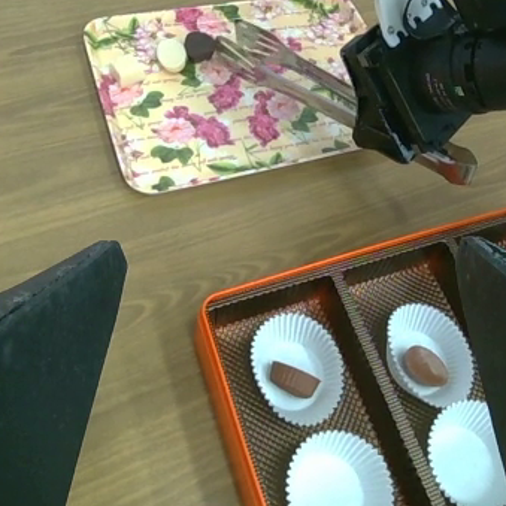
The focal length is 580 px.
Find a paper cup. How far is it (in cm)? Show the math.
Pixel: (341, 497)
Edge pixels: (287, 485), (391, 485)
Apparent size = 391 - 287 = 104 px
True size: about 6.9 cm
Depth = focal length * true size / apparent size = 580 * 6.9 / 104 = 38.5 cm
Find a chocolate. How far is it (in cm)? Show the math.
Pixel: (287, 378)
Edge pixels: (270, 369), (313, 391)
Apparent size = sqrt((313 - 270)^2 + (391 - 369)^2) = 48 px
True size: about 3.4 cm
Depth = focal length * true size / apparent size = 580 * 3.4 / 48 = 41.1 cm
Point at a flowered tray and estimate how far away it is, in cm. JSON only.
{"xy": [197, 127], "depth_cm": 53.5}
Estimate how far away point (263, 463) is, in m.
0.39
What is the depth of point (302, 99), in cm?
52.0
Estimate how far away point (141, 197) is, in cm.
48.6
